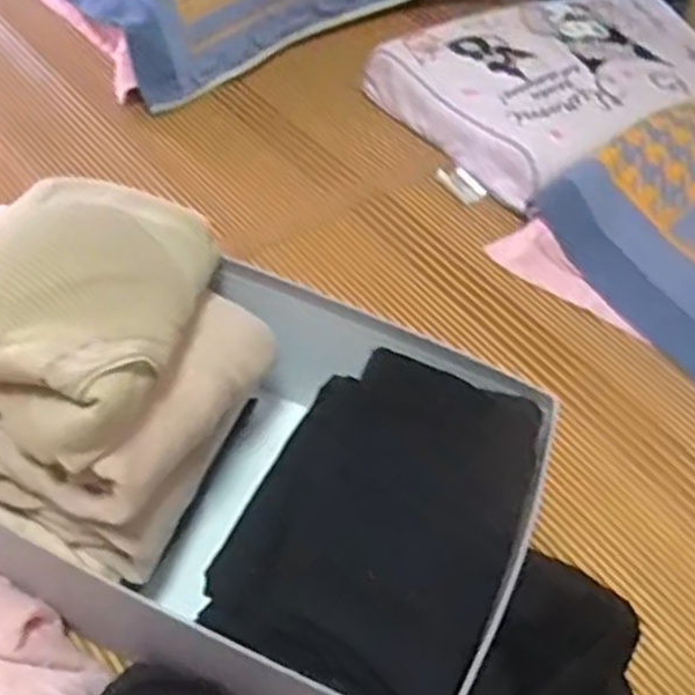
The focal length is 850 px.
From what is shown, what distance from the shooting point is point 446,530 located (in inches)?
17.89

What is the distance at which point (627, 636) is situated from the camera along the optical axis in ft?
1.737

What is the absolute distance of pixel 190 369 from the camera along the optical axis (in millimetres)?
490

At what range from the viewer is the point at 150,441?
1.491 ft

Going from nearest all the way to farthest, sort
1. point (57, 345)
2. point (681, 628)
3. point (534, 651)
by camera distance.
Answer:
point (57, 345), point (534, 651), point (681, 628)

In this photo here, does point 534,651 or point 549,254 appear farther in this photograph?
point 549,254

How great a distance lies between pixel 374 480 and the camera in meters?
0.460

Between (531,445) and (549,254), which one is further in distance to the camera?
(549,254)

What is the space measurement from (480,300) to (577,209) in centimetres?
11.8

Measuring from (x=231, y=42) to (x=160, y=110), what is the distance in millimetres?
115

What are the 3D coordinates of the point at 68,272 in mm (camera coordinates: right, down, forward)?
(-145, -38, 439)

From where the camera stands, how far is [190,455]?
49.2cm

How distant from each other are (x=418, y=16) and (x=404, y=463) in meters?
0.696

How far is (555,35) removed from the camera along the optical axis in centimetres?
93.8

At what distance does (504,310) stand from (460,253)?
63mm

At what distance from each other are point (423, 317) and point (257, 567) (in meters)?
0.346

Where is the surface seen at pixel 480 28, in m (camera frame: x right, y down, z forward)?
(0.132, -0.319, 0.921)

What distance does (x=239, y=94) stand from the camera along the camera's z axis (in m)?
0.896

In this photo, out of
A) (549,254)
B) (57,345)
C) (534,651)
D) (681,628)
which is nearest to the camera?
(57,345)

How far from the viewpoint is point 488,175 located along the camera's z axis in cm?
79.8

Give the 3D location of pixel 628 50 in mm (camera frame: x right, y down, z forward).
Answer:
(286, -300, 946)

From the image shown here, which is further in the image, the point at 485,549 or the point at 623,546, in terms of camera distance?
the point at 623,546

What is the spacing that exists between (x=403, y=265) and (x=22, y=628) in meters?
0.437
